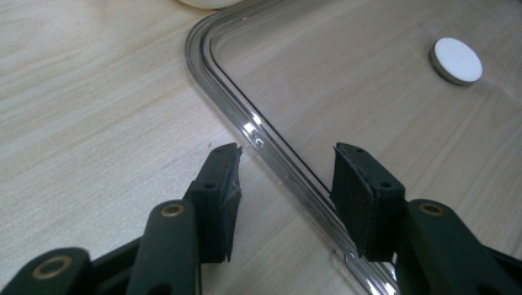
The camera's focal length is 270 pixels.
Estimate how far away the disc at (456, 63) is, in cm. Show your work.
True size ≈ 3.7 cm
Edge pixels: (435, 42), (475, 82)
Size in pixels = √((475 − 435)² + (82 − 42)²) = 57 px
Depth = focal length × true size ÷ size in pixels = 270 × 3.7 ÷ 57 = 17.5 cm
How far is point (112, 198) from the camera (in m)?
0.101
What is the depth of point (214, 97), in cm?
12.8
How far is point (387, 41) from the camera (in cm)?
17.6
